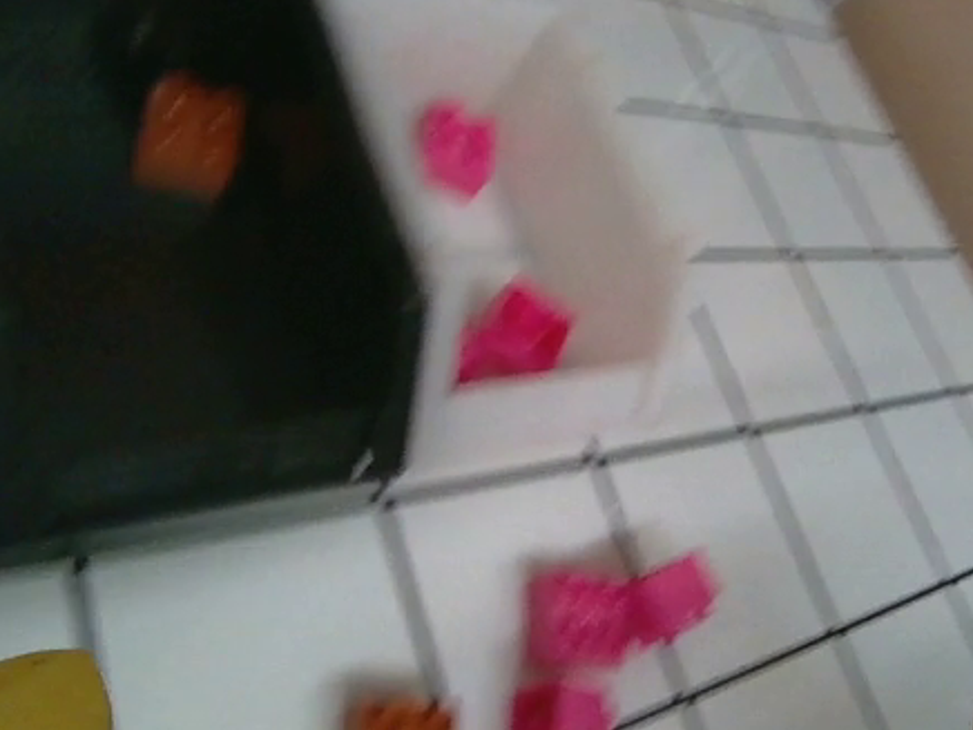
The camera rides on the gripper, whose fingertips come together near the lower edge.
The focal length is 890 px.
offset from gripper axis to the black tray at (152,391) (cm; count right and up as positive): -12.3, -5.9
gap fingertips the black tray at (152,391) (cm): 22.7
